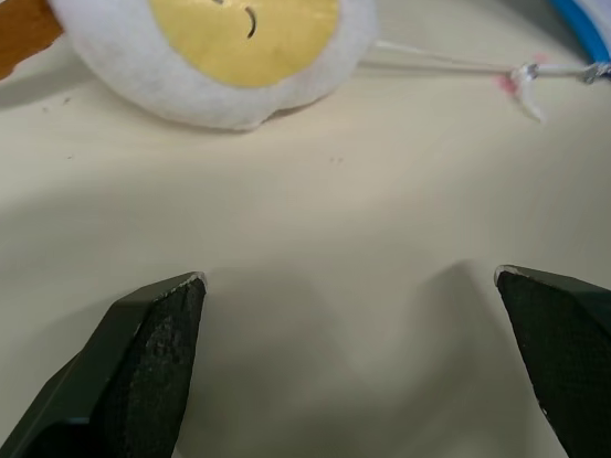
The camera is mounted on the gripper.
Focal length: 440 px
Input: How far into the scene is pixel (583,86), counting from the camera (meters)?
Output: 0.178 m.
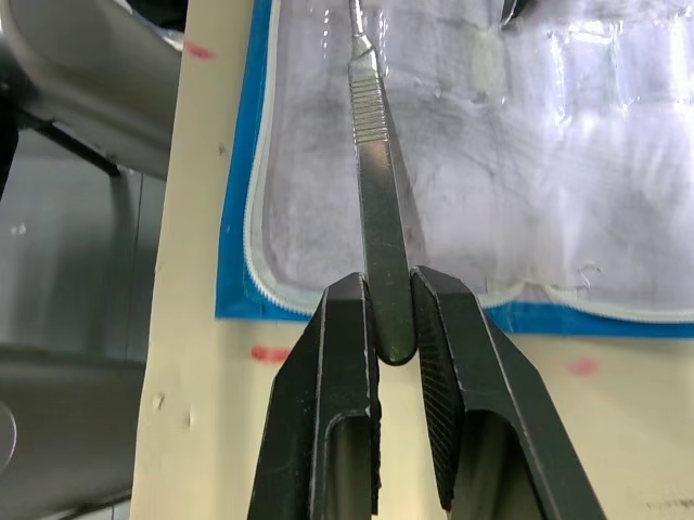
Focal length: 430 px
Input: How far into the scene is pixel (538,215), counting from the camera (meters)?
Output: 0.120 m.
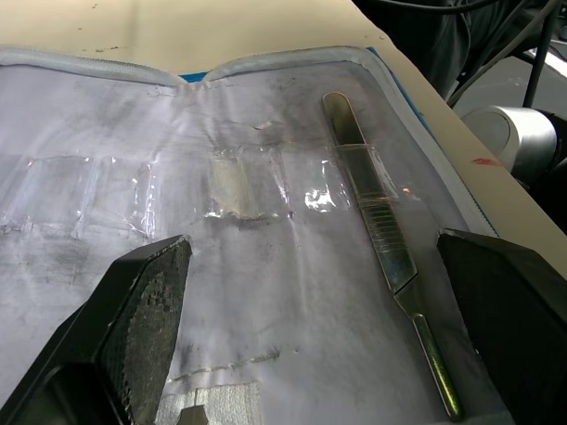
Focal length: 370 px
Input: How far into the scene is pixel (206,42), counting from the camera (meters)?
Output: 0.180 m.
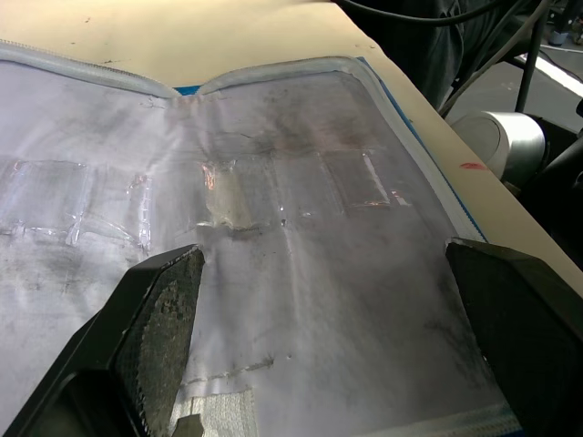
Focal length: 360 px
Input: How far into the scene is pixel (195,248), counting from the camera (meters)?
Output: 0.102 m.
